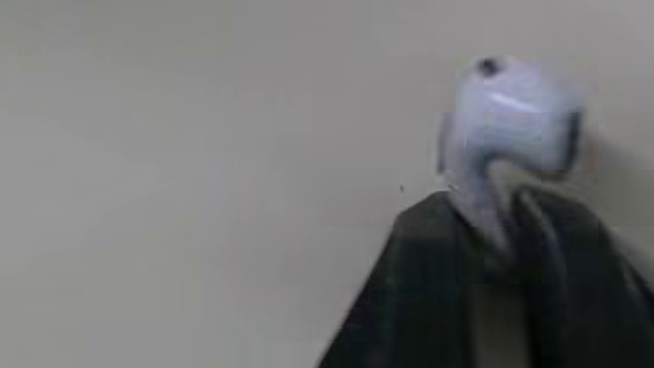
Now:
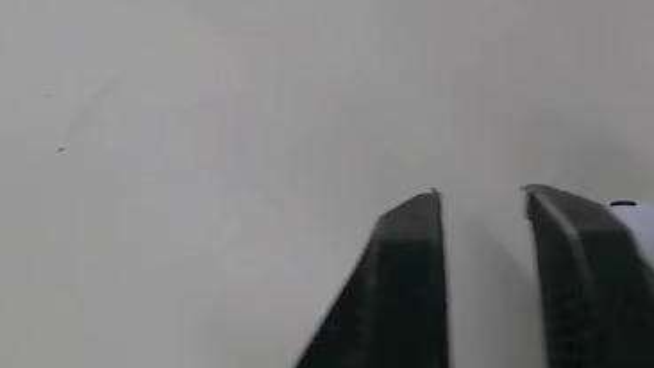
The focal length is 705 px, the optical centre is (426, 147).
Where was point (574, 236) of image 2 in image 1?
on the gripper
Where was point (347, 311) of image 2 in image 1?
on the gripper
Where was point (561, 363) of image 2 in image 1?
on the gripper
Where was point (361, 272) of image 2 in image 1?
on the gripper
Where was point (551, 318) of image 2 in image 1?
on the gripper
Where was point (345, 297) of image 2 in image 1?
on the gripper
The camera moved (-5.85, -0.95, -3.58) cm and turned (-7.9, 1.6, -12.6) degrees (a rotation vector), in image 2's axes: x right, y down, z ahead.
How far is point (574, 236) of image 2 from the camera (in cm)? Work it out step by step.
In image 1: it moves with the camera, so can't triangulate
Depth ~ 7.7 cm
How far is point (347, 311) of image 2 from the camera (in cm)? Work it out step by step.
In image 1: it moves with the camera, so can't triangulate
Depth ~ 7.1 cm
